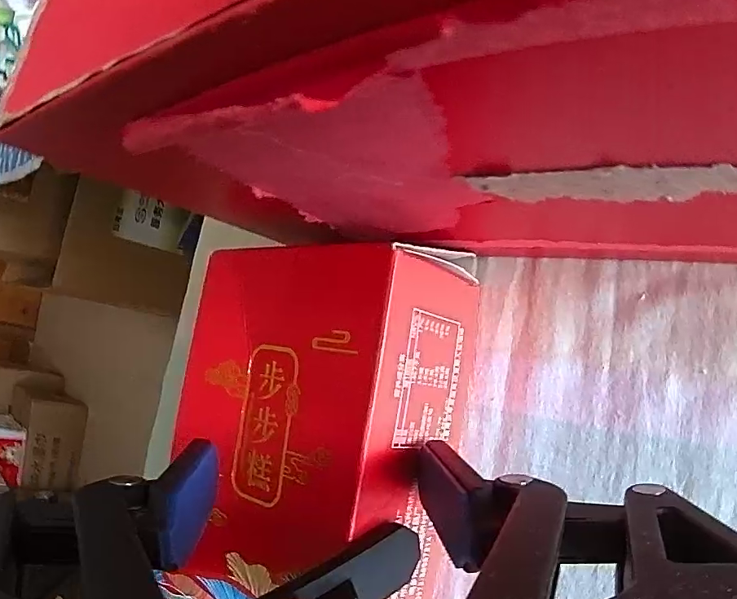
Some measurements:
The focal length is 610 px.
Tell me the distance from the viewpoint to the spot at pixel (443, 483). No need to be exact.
About 12 cm
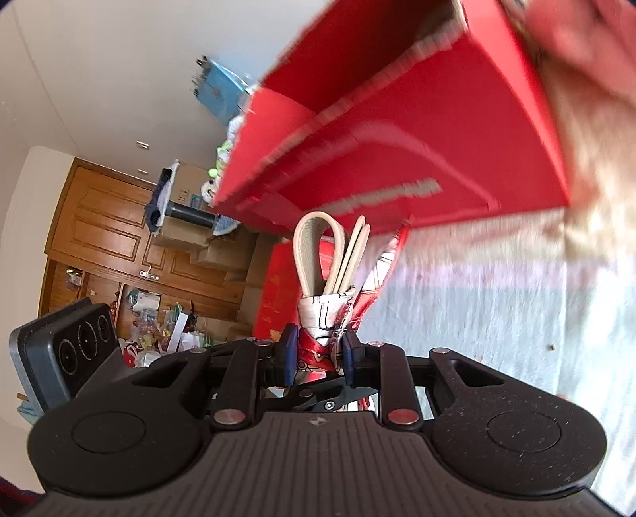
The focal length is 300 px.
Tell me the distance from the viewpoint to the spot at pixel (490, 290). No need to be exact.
About 19 cm
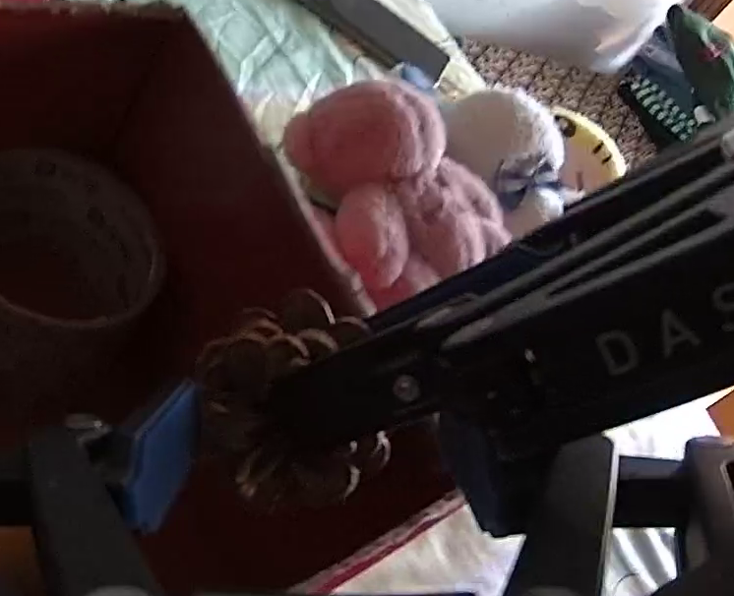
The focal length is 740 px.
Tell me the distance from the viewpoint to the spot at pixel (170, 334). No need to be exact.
About 27 cm
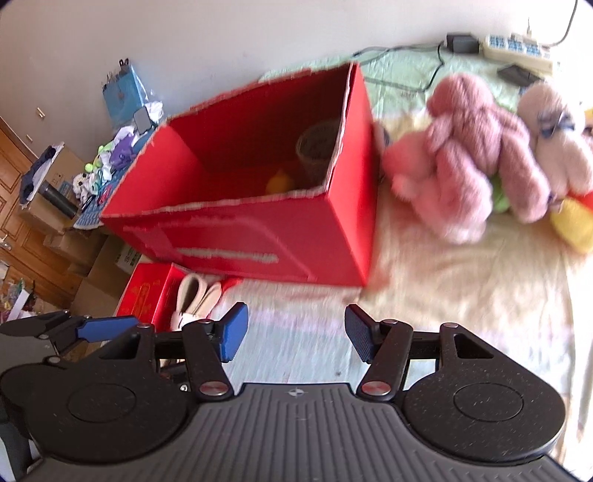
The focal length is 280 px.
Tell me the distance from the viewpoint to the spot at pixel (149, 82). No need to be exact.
About 75 cm
